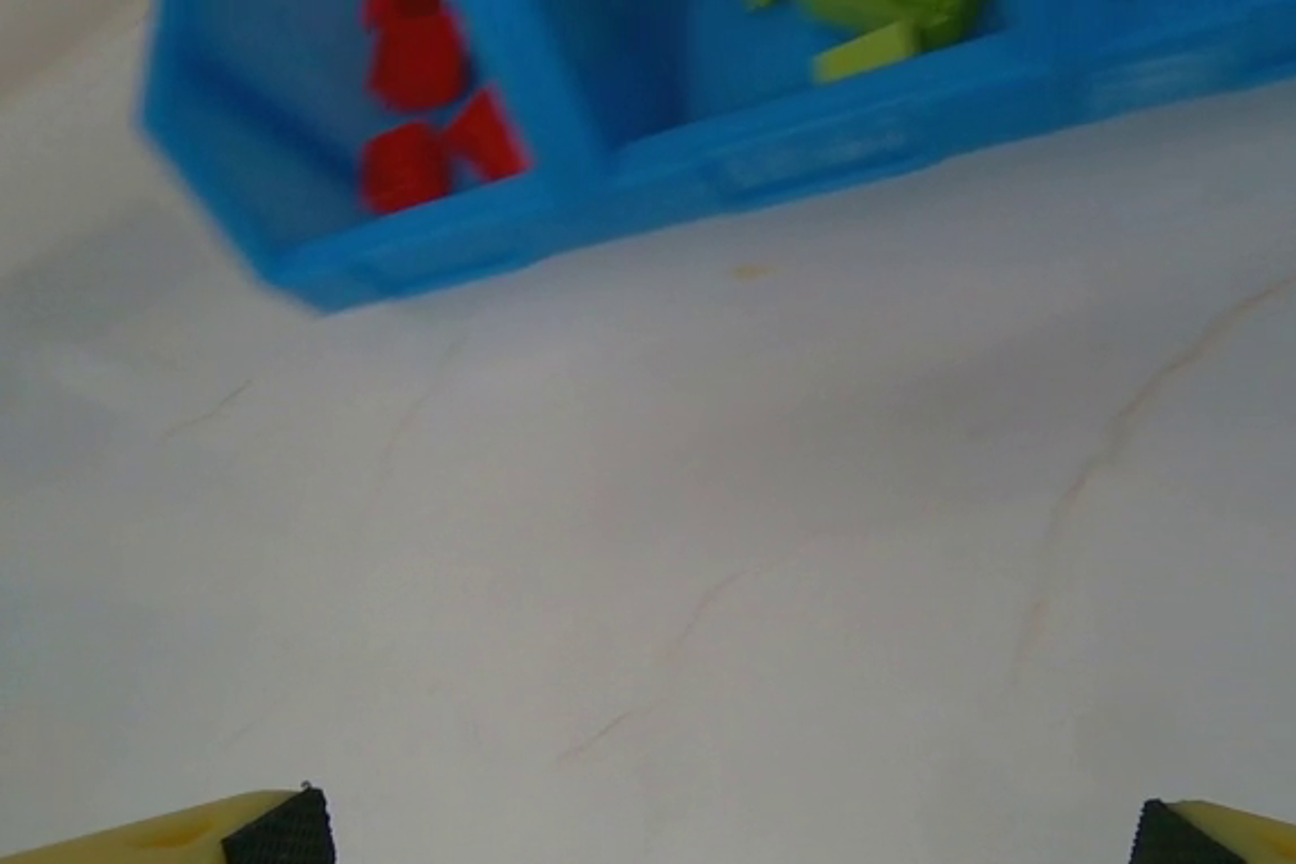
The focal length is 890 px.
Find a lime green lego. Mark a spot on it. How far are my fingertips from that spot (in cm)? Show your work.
Where the fingertips would meet: at (732, 840), depth ≈ 9.4 cm
Lime green lego: at (887, 46), depth ≈ 28.2 cm
Forward = object depth − fingertip depth = 28.2 − 9.4 = 18.8 cm
Right of the fingertips ≈ 5.2 cm
Down from the fingertips ≈ -18.6 cm
Total distance = √(forward² + right² + down²) = √(18.8² + 5.2² + (-18.6)²) = 27.0 cm
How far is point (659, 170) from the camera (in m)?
0.282
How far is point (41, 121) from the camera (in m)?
0.569
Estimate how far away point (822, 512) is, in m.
0.294
